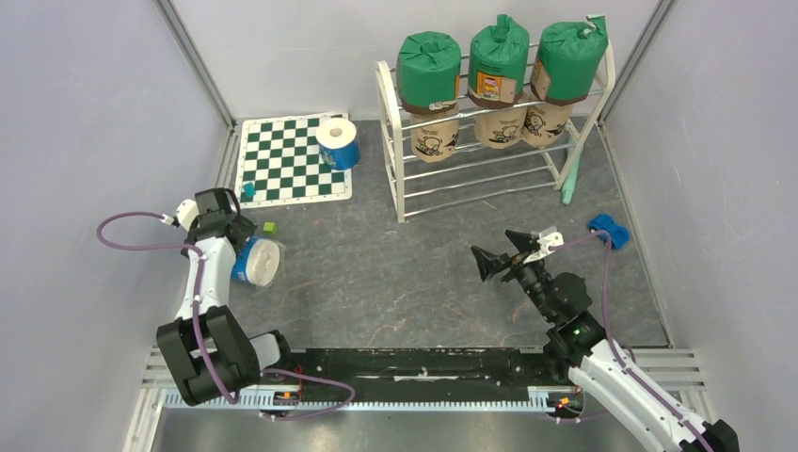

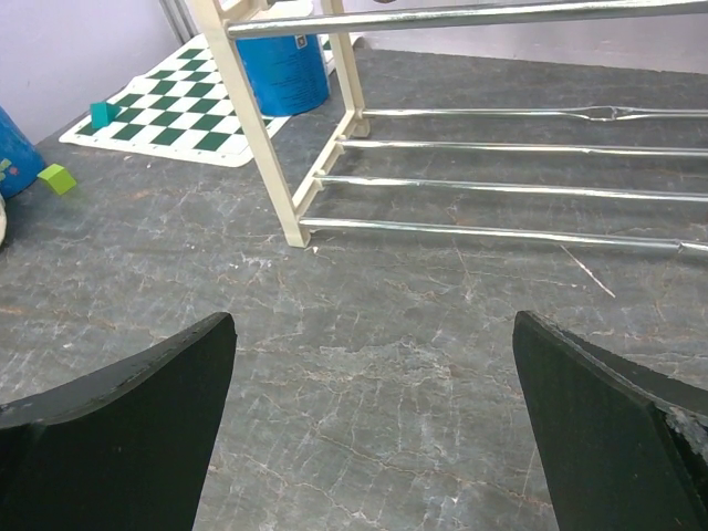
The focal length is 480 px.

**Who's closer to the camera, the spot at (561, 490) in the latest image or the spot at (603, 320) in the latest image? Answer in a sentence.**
Between the spot at (561, 490) in the latest image and the spot at (603, 320) in the latest image, the lens is nearest to the spot at (561, 490) in the latest image.

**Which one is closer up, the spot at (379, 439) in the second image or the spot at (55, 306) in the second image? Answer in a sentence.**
Between the spot at (379, 439) in the second image and the spot at (55, 306) in the second image, the one more in the foreground is the spot at (379, 439) in the second image.

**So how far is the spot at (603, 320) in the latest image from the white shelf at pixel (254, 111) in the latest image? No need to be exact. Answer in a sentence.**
The spot at (603, 320) in the latest image and the white shelf at pixel (254, 111) in the latest image are 0.28 meters apart.

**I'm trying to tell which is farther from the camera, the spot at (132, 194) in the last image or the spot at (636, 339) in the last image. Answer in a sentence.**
Checking the spot at (132, 194) in the last image against the spot at (636, 339) in the last image, the farther from the camera turns out to be the spot at (132, 194) in the last image.

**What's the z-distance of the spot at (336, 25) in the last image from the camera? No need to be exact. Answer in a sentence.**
The distance from the camera to the spot at (336, 25) in the last image is 0.27 meters.

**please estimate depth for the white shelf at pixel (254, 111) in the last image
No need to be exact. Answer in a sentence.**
Relative to the camera, the white shelf at pixel (254, 111) in the last image sits at a depth of 0.33 meters.

